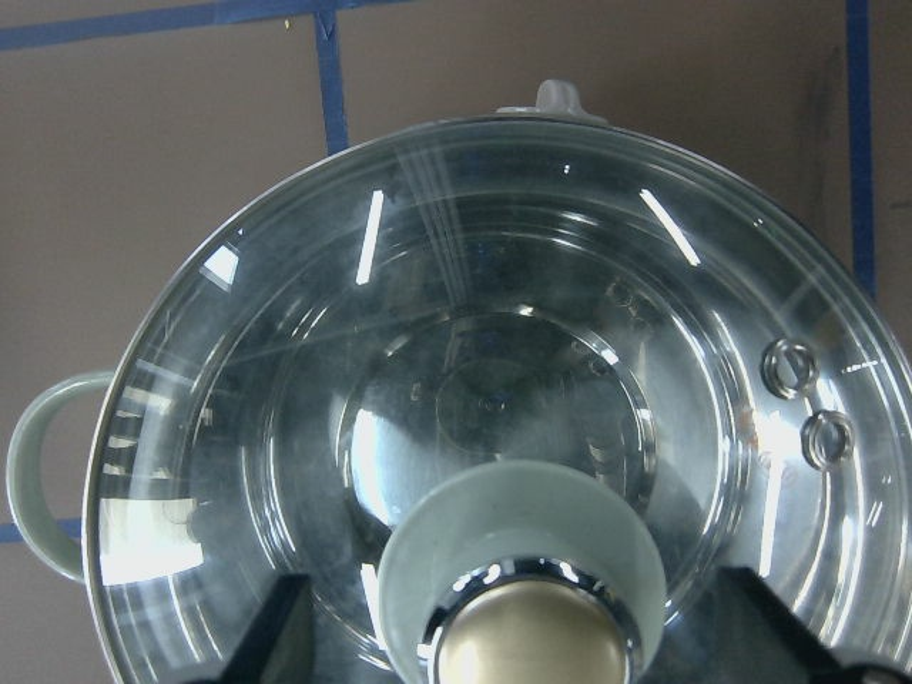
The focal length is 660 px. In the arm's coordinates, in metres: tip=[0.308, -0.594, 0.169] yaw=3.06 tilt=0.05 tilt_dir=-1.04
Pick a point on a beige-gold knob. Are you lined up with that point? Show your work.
Beige-gold knob: pixel (527, 630)
Going straight down, the gripper lands at: (509, 585)
Gap right in the picture ≈ 0.003 m
Gap up in the picture ≈ 0.004 m
Picture right, in the arm's axes = (cos(yaw), sin(yaw)) = (cos(3.06), sin(3.06)) = (-0.997, 0.082)
Picture up, in the arm's axes = (-sin(yaw), cos(yaw)) = (-0.082, -0.997)
Move = gap right × picture right + gap up × picture up = 0.003 × (-0.997, 0.082) + 0.004 × (-0.082, -0.997) = (-0.003, -0.004) m
Goal = tip + move = (0.308, -0.594) + (-0.003, -0.004) = (0.305, -0.598) m
Length of the move = √((-0.003)² + (-0.004)²) = 0.005 m
Lined up (within 0.02 m)? 0.005 < 0.02, so yes
